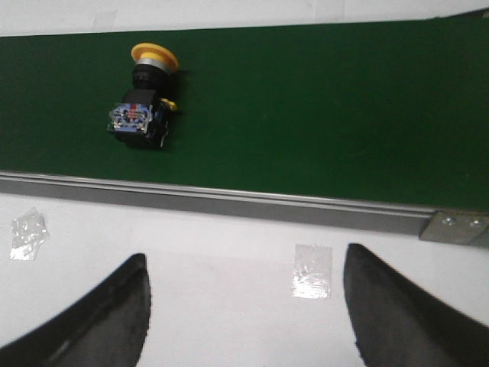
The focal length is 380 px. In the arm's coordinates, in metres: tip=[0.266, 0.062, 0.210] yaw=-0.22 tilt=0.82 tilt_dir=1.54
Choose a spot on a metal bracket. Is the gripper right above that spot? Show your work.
Metal bracket: at (448, 227)
Spot straight below the gripper: (302, 323)
Error right in the picture: about 0.107 m
Error up in the picture: about 0.056 m
Picture right, in the arm's axes = (cos(yaw), sin(yaw)) = (cos(-0.22), sin(-0.22)) = (0.976, -0.218)
Picture up, in the arm's axes = (-sin(yaw), cos(yaw)) = (0.218, 0.976)
Move = error right * picture right + error up * picture up = 0.107 * (0.976, -0.218) + 0.056 * (0.218, 0.976) = (0.117, 0.031) m
Goal = tip + move = (0.266, 0.062) + (0.117, 0.031) = (0.383, 0.093) m
Length of the move = sqrt(0.117^2 + 0.031^2) = 0.121 m
Lined up (within 0.02 m)? 0.121 >= 0.02, so no
